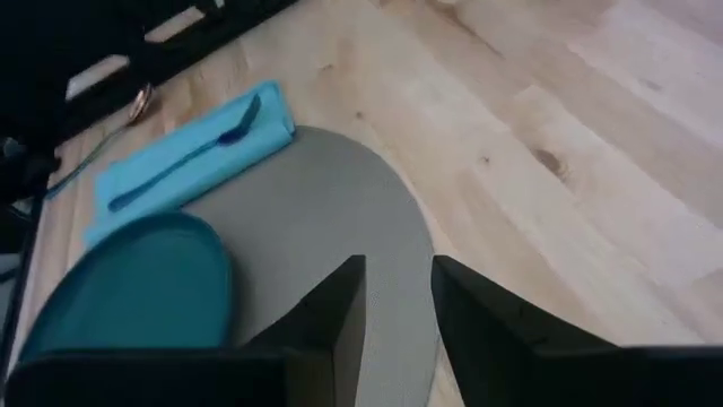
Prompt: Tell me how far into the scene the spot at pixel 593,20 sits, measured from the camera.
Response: 31.7 centimeters

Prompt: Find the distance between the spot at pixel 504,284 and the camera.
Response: 23.2 centimeters

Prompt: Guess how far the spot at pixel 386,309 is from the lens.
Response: 24.9 centimeters

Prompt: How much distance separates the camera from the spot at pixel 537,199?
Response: 25.3 centimeters

